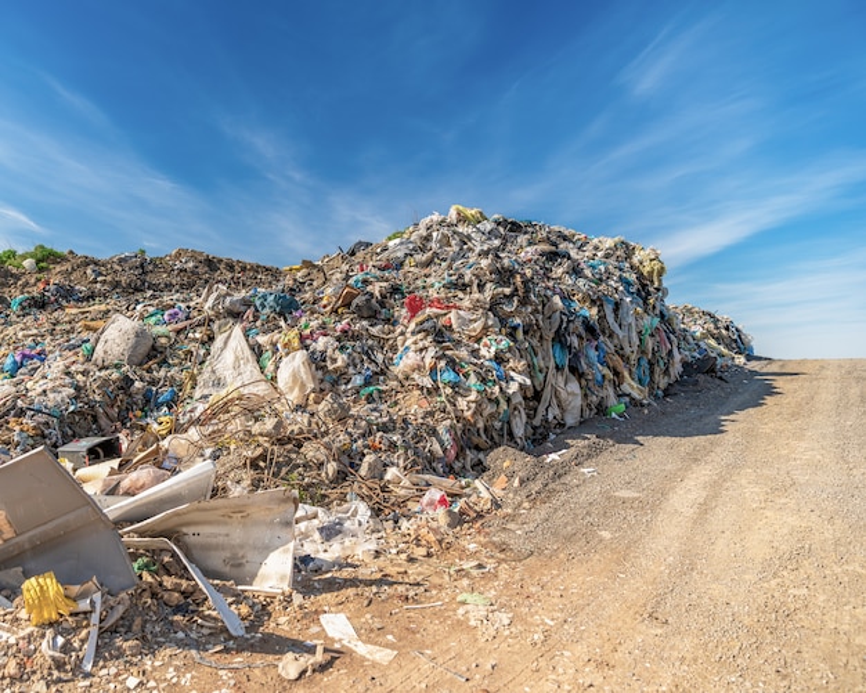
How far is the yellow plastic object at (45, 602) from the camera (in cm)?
270.1
